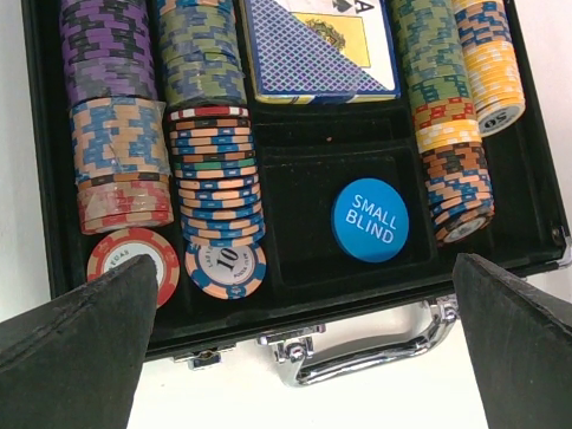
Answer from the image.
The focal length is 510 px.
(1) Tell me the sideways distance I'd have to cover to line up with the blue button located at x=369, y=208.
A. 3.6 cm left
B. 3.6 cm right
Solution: B. 3.6 cm right
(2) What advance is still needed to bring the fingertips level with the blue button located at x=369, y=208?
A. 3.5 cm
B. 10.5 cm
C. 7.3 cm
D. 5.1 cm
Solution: B. 10.5 cm
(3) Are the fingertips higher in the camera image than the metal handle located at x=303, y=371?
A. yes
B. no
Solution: A. yes
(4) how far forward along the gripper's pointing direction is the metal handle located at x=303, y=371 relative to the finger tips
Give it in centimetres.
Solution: 2.2 cm
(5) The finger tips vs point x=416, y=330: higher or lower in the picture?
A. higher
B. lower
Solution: A. higher
